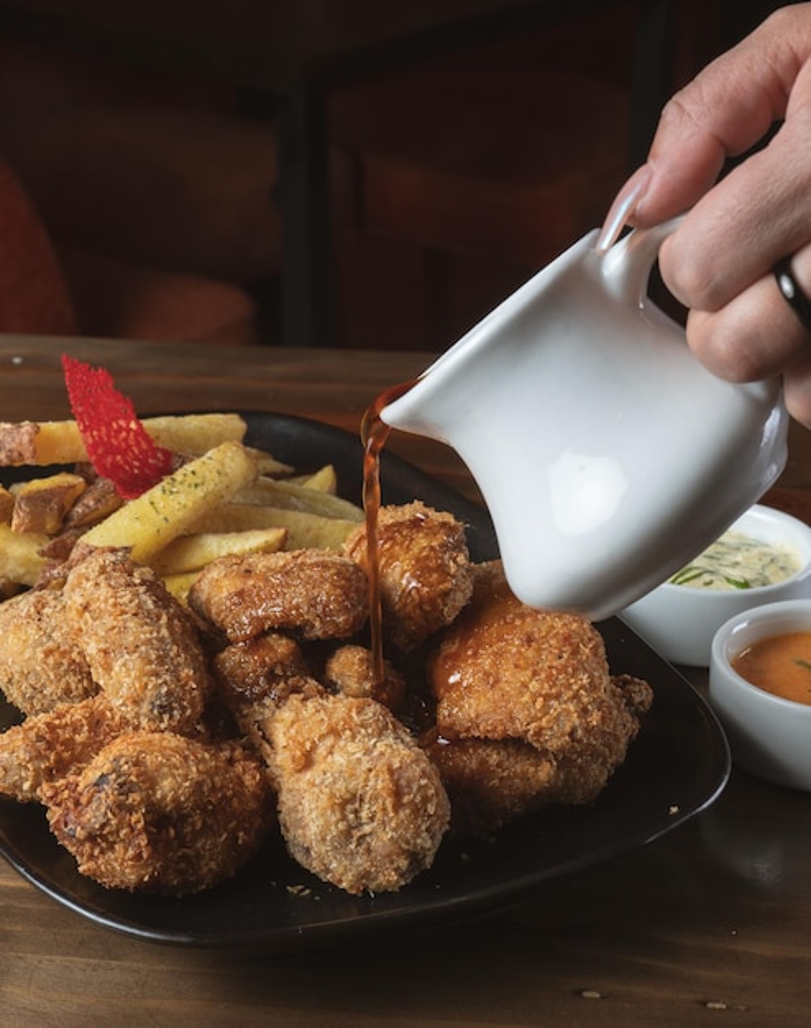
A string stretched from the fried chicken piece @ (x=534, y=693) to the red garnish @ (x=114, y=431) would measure 24.0 cm.
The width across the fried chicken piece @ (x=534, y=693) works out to 6.4 cm.
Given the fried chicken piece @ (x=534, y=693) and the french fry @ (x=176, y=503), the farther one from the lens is the french fry.
